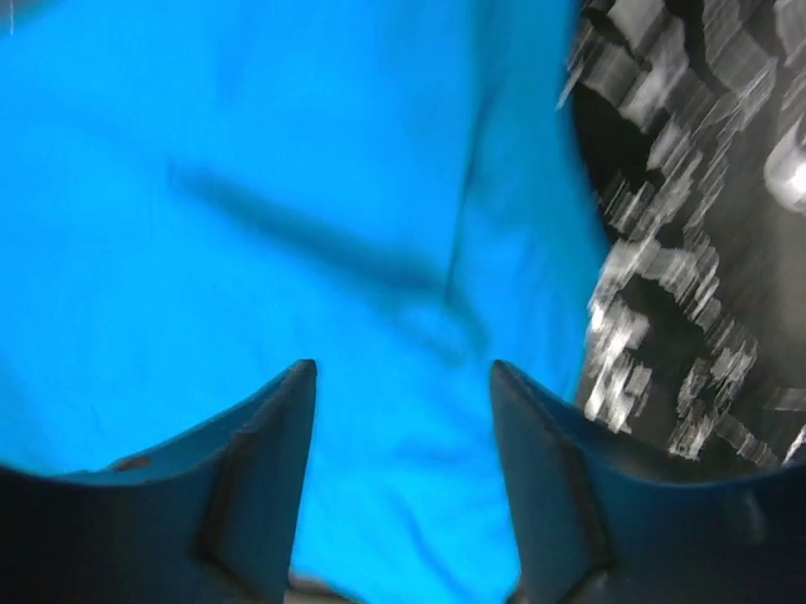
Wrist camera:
**As a diptych made by cutting this image in two, which panel omits the part of the fabric at (x=689, y=95), right or left?**
left

**Suppose I mirror this picture across its horizontal axis. Would the fabric at (x=689, y=95) then appear on the right or left?**
right

